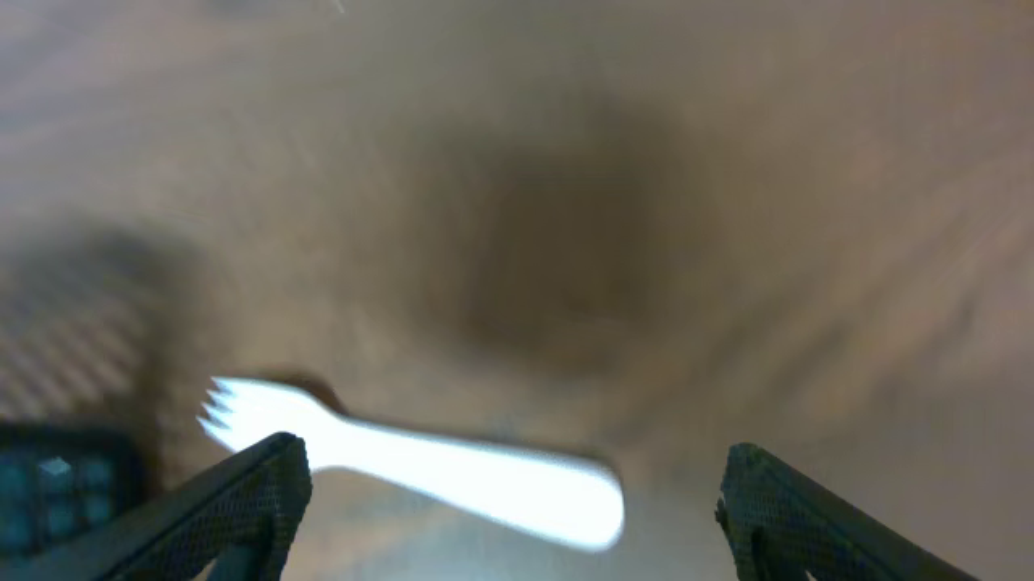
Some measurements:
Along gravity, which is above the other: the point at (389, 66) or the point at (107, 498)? The point at (107, 498) is higher.
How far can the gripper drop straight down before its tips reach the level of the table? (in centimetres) I'd estimate 9.6 centimeters.
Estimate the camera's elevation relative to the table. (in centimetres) The camera is at 19.6 centimeters.
